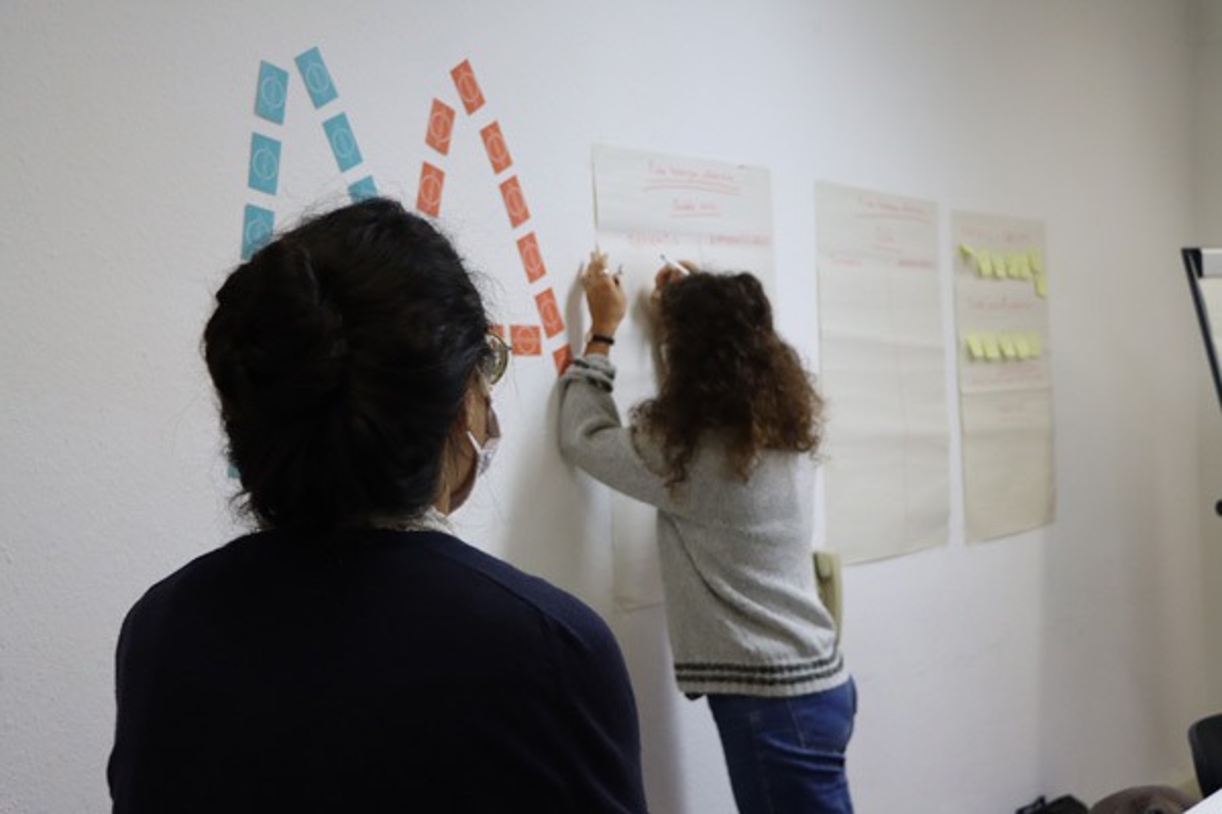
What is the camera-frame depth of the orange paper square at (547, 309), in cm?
186.0
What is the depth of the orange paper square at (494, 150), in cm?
177.2
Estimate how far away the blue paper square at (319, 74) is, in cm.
154.2
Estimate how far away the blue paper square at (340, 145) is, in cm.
157.3
